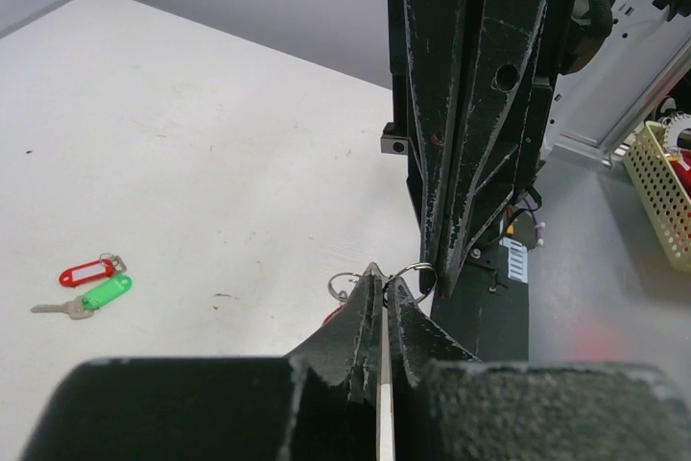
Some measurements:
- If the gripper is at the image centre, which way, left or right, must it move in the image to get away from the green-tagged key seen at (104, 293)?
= right
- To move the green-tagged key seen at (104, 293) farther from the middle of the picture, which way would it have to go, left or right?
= left
